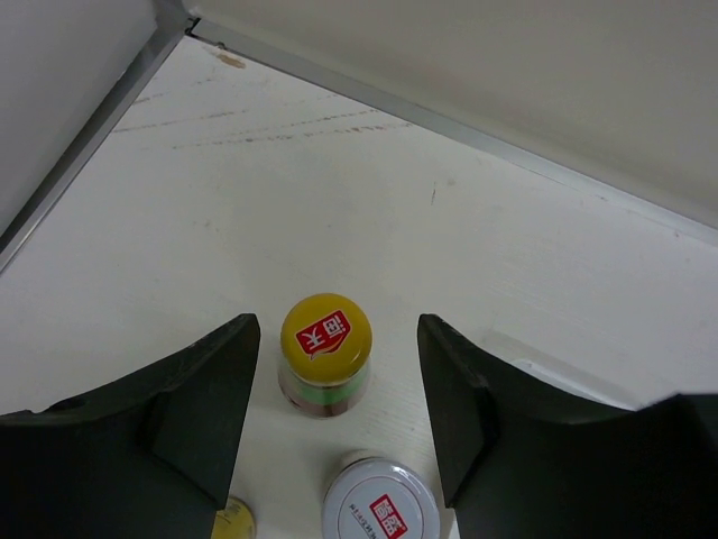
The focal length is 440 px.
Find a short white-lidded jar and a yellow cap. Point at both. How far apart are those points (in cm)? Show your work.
Short white-lidded jar: at (377, 499), depth ≈ 22.5 cm
Yellow cap: at (325, 330), depth ≈ 15.9 cm
Difference across the image ≈ 9.8 cm
Depth difference = 22.5 - 15.9 = 6.6 cm
Total distance = sqrt(difference across the image^2 + depth difference^2) = sqrt(9.8^2 + 6.6^2) = 11.8 cm
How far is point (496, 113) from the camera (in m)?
0.419
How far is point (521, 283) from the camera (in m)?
0.374
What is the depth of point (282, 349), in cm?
15.9
